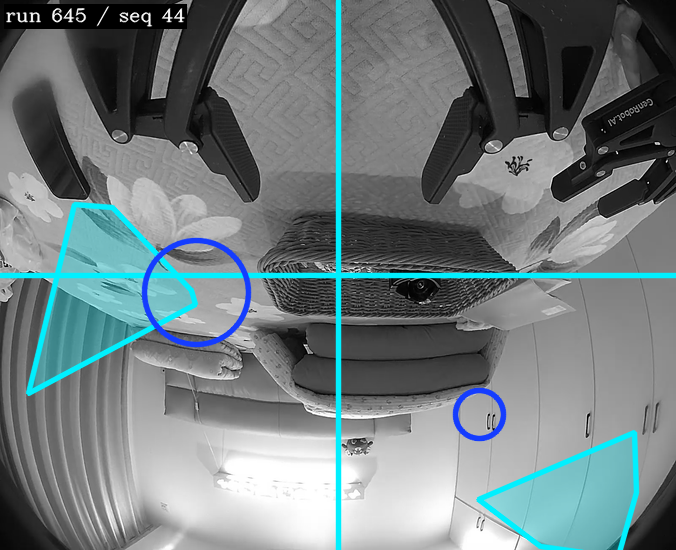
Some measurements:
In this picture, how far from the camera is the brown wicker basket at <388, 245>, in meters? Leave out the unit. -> 0.25
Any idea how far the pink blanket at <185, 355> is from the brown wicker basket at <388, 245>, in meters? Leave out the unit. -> 1.30
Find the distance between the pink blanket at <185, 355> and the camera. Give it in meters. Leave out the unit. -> 1.12
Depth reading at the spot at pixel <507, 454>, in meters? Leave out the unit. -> 1.10
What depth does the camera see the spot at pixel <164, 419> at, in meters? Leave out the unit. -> 1.53
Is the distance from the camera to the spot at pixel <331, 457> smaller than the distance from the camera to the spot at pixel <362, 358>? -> No.
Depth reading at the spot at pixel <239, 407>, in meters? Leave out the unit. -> 1.55
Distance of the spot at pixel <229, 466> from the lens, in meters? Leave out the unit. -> 1.49
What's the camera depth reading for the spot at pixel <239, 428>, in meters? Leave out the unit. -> 1.51
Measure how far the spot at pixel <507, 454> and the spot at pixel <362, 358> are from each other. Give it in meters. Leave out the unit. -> 1.45
